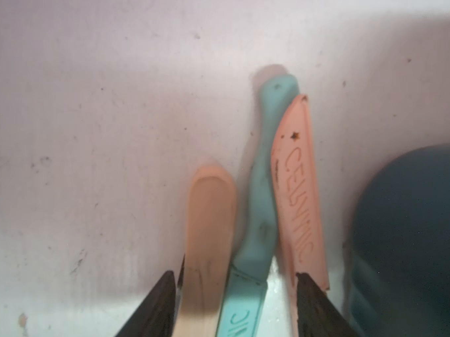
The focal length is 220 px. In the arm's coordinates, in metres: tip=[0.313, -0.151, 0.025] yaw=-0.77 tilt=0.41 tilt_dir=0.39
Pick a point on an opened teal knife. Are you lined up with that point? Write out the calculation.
Opened teal knife: pixel (262, 205)
Going straight down, the gripper lands at: (230, 276)
Error right in the image ≈ 0.014 m
Error up in the image ≈ 0.032 m
Image right, in the arm's axes = (cos(yaw), sin(yaw)) = (cos(-0.77), sin(-0.77)) = (0.718, -0.696)
Image up, in the arm's axes = (-sin(yaw), cos(yaw)) = (0.696, 0.718)
Move = error right · image right + error up · image up = 0.014 · (0.718, -0.696) + 0.032 · (0.696, 0.718) = (0.032, 0.013) m
Goal = tip + move = (0.313, -0.151) + (0.032, 0.013) = (0.345, -0.138) m
Length of the move = √(0.032² + 0.013²) = 0.035 m
Lined up (within 0.02 m)? 0.035 ≥ 0.02, so no
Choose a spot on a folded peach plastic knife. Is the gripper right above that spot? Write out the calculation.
Folded peach plastic knife: pixel (210, 226)
Going straight down, the gripper lands at: (230, 276)
Error right in the image ≈ -0.009 m
Error up in the image ≈ 0.023 m
Image right, in the arm's axes = (cos(yaw), sin(yaw)) = (cos(-0.77), sin(-0.77)) = (0.718, -0.696)
Image up, in the arm's axes = (-sin(yaw), cos(yaw)) = (0.696, 0.718)
Move = error right · image right + error up · image up = -0.009 · (0.718, -0.696) + 0.023 · (0.696, 0.718) = (0.010, 0.023) m
Goal = tip + move = (0.313, -0.151) + (0.010, 0.023) = (0.323, -0.128) m
Length of the move = √(0.010² + 0.023²) = 0.025 m
Lined up (within 0.02 m)? 0.025 ≥ 0.02, so no
